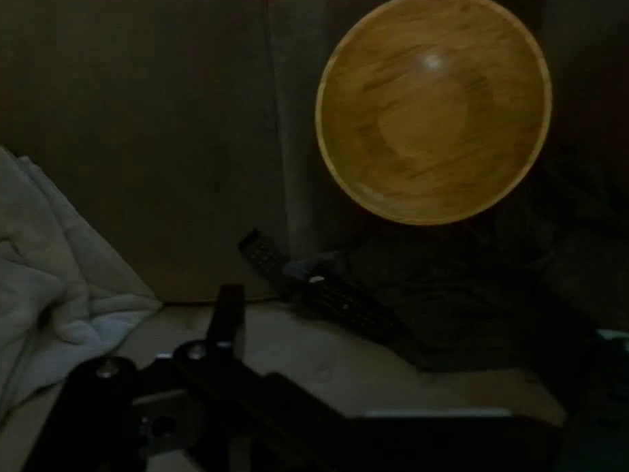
**Question:** Is the surface at (374, 175) more distant from the camera than 12 inches? Answer yes or no.
**Answer:** yes

**Question:** Please compare the surface at (73, 336) and the surface at (536, 218) and say which is nearer to the camera.
**Answer:** surface at (536, 218)

**Question:** If you measured straight from the surface at (424, 218) to the surface at (614, 225) with a ruler, what would you get in inches? A rough figure will do. Leave out the unit.
**Answer:** 9

**Question:** For this image, is the surface at (269, 53) less than 40 inches away from the camera? Answer yes or no.
**Answer:** yes

